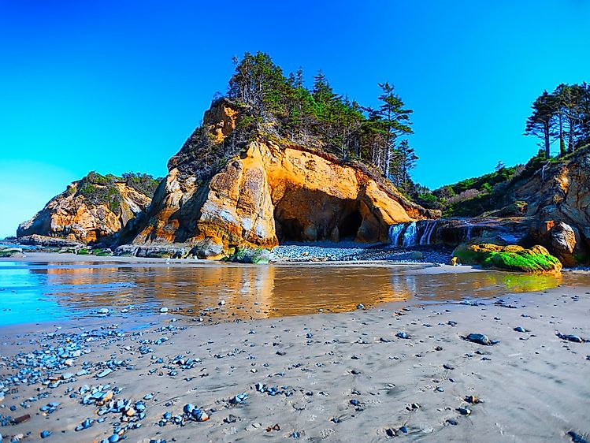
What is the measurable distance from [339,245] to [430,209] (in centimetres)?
1504

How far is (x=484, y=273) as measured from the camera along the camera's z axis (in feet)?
42.8

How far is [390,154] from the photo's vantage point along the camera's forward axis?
45.6 meters

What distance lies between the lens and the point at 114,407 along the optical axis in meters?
2.79

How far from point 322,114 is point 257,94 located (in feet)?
26.1

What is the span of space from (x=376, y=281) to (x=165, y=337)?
7.63 metres

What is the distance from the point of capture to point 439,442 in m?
2.17

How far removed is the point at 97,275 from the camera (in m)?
13.3

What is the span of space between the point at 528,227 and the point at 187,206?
22640mm

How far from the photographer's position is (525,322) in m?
5.09

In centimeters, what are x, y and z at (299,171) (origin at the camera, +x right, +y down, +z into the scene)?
(46, -467, 3206)

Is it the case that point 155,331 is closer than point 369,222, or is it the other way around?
point 155,331

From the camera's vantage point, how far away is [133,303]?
7.57 meters

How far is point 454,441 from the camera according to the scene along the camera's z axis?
2.18 m

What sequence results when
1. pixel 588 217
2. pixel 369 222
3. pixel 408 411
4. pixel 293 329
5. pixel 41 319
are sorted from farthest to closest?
1. pixel 369 222
2. pixel 588 217
3. pixel 41 319
4. pixel 293 329
5. pixel 408 411

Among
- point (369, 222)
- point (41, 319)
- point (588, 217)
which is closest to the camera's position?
point (41, 319)

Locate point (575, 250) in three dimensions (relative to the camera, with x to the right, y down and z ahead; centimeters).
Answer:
(1228, 125, 1466)

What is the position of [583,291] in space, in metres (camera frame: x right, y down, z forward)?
(6.96, 1.68, 8.08)

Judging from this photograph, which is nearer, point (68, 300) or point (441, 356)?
point (441, 356)

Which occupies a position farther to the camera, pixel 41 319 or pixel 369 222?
pixel 369 222

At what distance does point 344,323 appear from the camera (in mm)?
5345

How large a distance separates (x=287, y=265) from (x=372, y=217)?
16.2m

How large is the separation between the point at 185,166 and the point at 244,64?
636 inches
